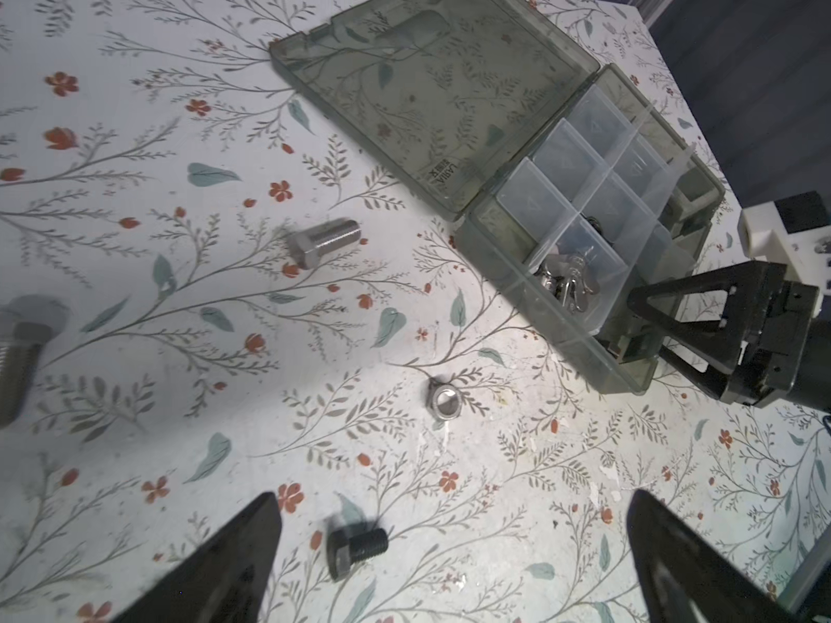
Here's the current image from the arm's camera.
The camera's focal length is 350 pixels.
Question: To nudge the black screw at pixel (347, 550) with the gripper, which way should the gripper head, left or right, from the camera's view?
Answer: Left.

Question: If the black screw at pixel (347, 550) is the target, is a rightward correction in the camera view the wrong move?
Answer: Yes.

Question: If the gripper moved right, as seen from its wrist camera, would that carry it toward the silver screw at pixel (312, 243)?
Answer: No.

